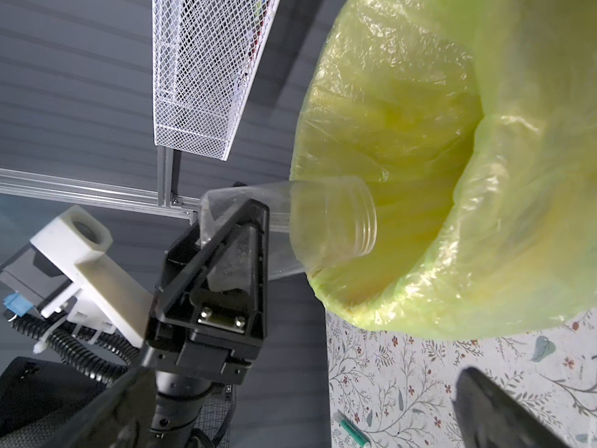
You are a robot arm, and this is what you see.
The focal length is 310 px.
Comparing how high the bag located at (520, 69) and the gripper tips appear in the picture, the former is higher.
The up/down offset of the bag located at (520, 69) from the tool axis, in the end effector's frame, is 80 millimetres up.
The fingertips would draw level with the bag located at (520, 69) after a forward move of 69 millimetres.
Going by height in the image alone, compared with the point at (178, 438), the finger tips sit higher.
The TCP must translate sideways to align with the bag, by 83 millimetres right.
